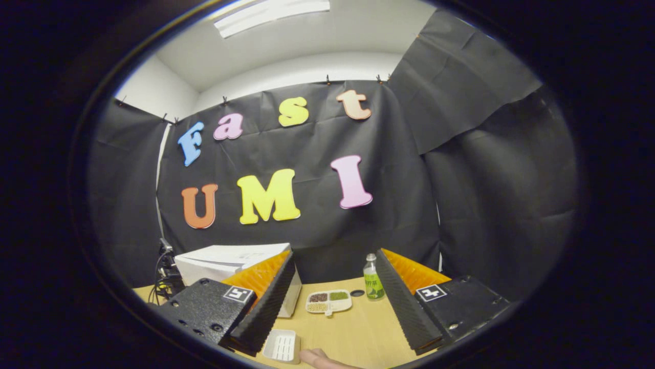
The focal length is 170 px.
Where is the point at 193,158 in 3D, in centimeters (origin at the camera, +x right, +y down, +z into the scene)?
(-90.9, -22.0, 79.3)

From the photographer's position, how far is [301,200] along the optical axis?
0.823 m

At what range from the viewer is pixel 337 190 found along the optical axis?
0.824 metres

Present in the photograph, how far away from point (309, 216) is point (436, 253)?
739 mm

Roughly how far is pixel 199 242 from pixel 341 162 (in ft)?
3.332

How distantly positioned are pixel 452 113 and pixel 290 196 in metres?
0.901

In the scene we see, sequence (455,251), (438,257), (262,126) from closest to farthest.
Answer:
(455,251) → (438,257) → (262,126)

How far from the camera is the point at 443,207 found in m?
0.648

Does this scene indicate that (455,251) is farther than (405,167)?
No

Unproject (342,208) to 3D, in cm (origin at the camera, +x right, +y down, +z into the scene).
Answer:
(6.5, 11.6, 80.1)

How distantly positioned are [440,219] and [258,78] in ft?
7.466

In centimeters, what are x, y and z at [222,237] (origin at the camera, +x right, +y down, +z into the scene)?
(-60.8, 32.1, 74.2)

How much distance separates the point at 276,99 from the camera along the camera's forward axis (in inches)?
37.37

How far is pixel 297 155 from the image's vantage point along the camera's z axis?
0.880 metres

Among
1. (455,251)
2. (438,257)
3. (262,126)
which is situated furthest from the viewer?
(262,126)

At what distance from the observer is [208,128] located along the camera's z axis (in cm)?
84.1

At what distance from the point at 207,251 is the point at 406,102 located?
4.608ft

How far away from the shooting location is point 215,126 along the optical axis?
853mm

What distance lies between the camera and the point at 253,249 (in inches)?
24.71

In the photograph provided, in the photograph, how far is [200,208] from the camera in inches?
29.48

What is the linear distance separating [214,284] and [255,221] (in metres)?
0.796

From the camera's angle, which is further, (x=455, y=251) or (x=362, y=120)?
(x=362, y=120)
